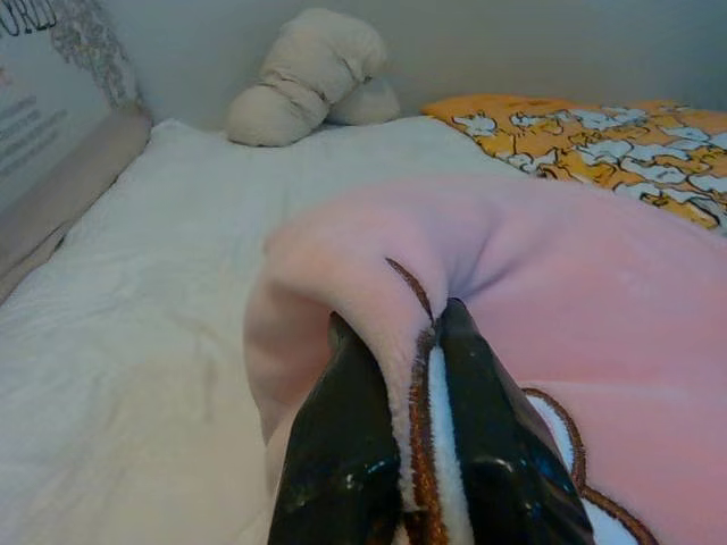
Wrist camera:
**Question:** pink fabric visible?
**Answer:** yes

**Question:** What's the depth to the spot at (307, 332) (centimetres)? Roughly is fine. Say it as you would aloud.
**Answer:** eleven centimetres

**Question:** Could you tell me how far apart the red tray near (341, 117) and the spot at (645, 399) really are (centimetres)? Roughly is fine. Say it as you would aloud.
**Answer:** not visible

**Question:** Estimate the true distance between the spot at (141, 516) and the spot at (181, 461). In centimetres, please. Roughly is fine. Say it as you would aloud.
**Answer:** five centimetres

